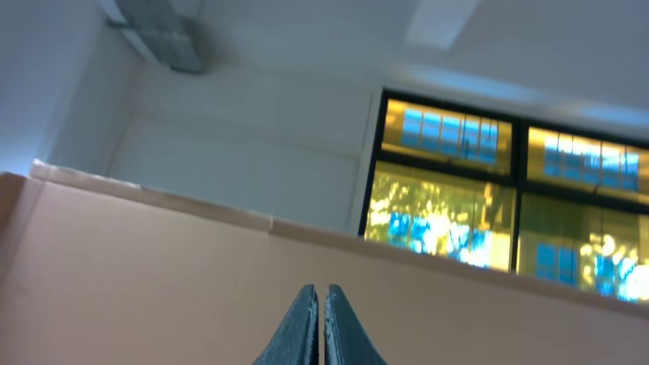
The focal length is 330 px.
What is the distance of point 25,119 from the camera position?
2.024 m

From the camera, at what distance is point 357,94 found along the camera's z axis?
8.377ft

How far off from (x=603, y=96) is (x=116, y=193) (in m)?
2.772

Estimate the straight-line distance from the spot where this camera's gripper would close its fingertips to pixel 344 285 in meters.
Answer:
0.543

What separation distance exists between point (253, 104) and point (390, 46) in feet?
3.602

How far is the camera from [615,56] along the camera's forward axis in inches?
75.45

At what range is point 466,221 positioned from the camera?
2.372 m

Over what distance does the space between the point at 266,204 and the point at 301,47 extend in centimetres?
116.3

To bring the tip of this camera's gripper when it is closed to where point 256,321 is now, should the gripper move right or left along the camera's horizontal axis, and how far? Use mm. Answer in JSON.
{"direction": "left", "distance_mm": 125}

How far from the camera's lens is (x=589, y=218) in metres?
2.341

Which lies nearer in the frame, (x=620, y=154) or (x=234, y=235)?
(x=234, y=235)

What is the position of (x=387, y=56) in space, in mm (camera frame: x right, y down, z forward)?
(433, -875, 2261)

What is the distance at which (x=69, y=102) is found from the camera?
2.059 m

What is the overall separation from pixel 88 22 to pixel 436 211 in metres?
2.708

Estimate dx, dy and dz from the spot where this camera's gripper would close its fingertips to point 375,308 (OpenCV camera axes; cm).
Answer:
(9.5, 19.8, 51.1)

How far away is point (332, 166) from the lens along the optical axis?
243.7 cm

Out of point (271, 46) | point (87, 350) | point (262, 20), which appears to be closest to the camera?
point (87, 350)

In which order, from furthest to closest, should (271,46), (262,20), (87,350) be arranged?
1. (271,46)
2. (262,20)
3. (87,350)

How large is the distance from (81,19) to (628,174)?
398.2 cm

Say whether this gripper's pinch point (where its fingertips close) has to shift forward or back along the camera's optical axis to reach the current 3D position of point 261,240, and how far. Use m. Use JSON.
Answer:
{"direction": "forward", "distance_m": 0.534}

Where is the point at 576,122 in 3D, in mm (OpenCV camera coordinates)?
(1846, -448, 2388)

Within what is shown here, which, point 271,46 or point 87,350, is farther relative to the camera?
point 271,46

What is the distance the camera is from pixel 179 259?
621mm

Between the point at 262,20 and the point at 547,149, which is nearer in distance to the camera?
the point at 262,20

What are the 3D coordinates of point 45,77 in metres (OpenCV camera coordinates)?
(-1.789, -0.676, 2.080)

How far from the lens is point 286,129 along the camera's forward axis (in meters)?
2.493

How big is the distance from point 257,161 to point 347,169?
2.201ft
